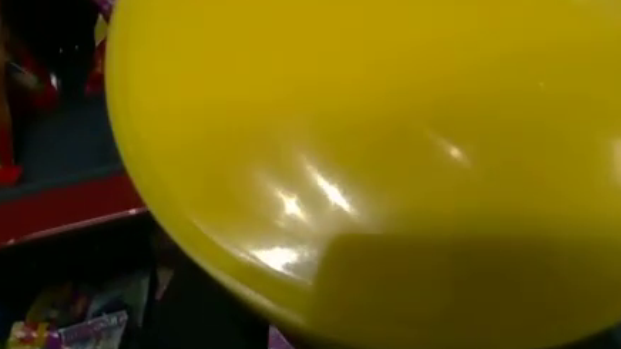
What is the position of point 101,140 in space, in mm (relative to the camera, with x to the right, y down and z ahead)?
(-210, -35, 476)

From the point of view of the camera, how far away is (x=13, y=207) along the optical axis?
0.434 m

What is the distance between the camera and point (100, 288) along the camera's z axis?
2.809 feet

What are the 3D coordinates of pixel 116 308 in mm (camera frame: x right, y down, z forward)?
(-328, 228, 808)

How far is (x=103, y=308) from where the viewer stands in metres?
0.814

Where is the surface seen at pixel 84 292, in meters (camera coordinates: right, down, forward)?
(-0.405, 0.213, 0.857)

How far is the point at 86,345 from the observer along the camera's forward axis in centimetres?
74.5

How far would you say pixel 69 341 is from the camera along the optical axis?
0.762 m

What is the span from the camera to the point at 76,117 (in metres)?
0.527

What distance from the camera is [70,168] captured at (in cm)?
44.4

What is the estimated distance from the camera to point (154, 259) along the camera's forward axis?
879 mm

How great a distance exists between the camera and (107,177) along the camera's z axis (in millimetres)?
429
